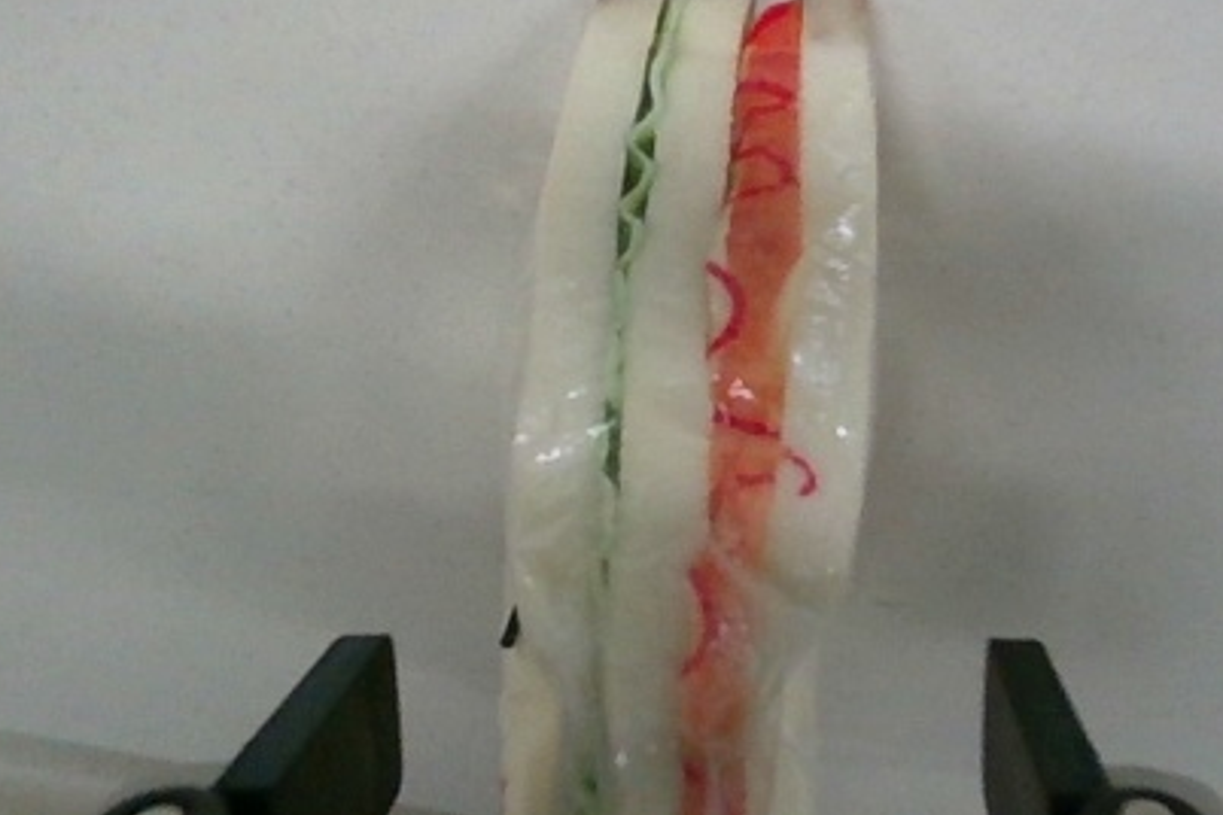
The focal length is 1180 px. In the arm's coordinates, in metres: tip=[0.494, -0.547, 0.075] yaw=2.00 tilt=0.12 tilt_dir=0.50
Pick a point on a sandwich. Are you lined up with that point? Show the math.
Sandwich: at (692, 491)
Spot straight below the gripper: (699, 670)
Gap right in the picture ≈ -0.001 m
Gap up in the picture ≈ 0.028 m
Picture right, in the arm's axes = (cos(yaw), sin(yaw)) = (cos(2.00), sin(2.00)) = (-0.416, 0.909)
Picture up, in the arm's axes = (-sin(yaw), cos(yaw)) = (-0.909, -0.416)
Move = gap right * picture right + gap up * picture up = -0.001 * (-0.416, 0.909) + 0.028 * (-0.909, -0.416) = (-0.025, -0.013) m
New position = tip + move = (0.494, -0.547) + (-0.025, -0.013) = (0.469, -0.560) m
Length of the move = sqrt((-0.025)^2 + (-0.013)^2) = 0.028 m
Lined up (within 0.02 m)? 0.028 >= 0.02, so no
